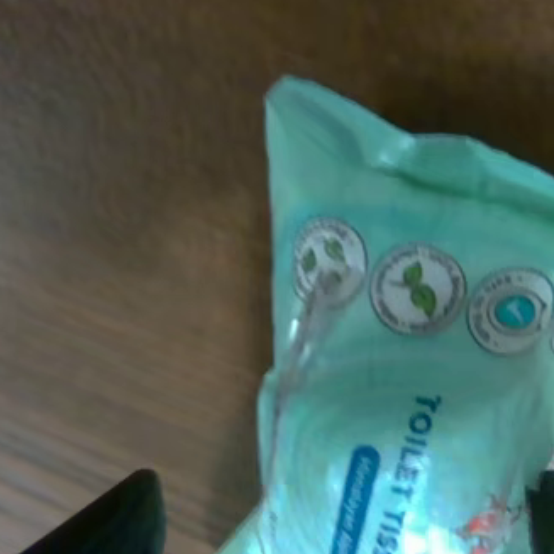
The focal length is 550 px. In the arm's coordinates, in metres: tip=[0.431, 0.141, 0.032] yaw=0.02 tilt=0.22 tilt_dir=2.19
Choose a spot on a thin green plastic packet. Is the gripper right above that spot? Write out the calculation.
Thin green plastic packet: pixel (481, 299)
Spot straight below the gripper: (359, 404)
Error right in the picture ≈ 0.021 m
Error up in the picture ≈ 0.038 m
Picture right, in the arm's axes = (cos(yaw), sin(yaw)) = (cos(0.02), sin(0.02)) = (1.000, 0.020)
Picture up, in the arm's axes = (-sin(yaw), cos(yaw)) = (-0.020, 1.000)
Move = error right · picture right + error up · picture up = 0.021 · (1.000, 0.020) + 0.038 · (-0.020, 1.000) = (0.020, 0.038) m
Goal = tip + move = (0.431, 0.141) + (0.020, 0.038) = (0.451, 0.179) m
Distance to move = √(0.020² + 0.038²) = 0.043 m
Lined up (within 0.02 m)? 0.043 ≥ 0.02, so no
